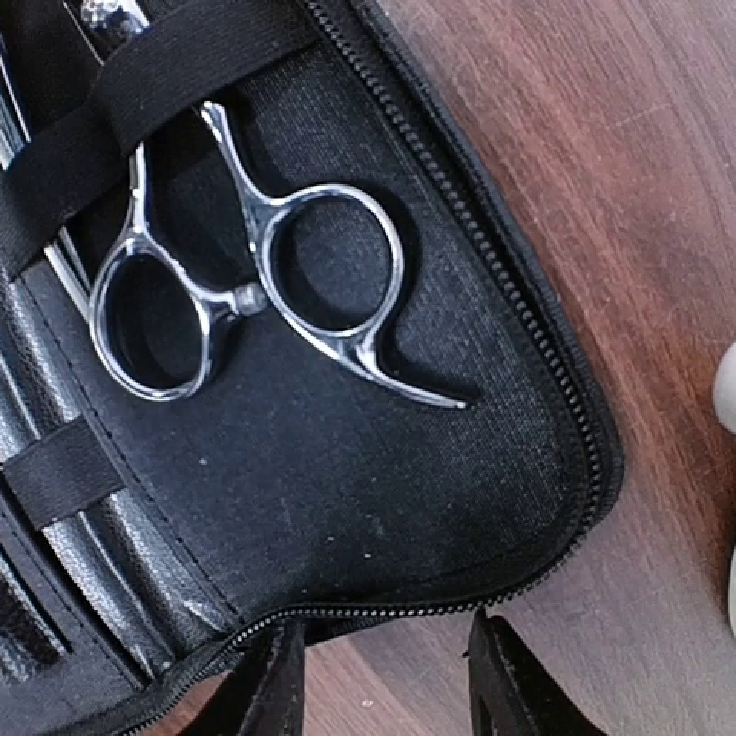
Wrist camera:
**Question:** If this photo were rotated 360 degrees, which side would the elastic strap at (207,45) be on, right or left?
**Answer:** Left

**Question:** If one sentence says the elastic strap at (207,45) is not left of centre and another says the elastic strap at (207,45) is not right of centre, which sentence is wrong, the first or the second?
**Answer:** The first

